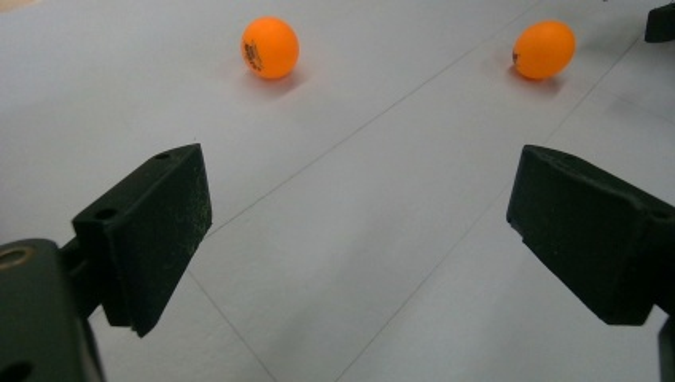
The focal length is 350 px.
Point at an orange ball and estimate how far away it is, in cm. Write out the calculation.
Pixel: (545, 43)
Opposite edges: (543, 21), (543, 78)
Size in the image = 78 - 21 = 57 px
Physical size ≈ 3.9 cm
Distance = focal length · physical size / size in the image = 350 · 3.9 / 57 = 23.9 cm
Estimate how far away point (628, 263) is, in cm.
6.3
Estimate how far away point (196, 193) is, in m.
0.089
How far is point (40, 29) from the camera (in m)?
0.278
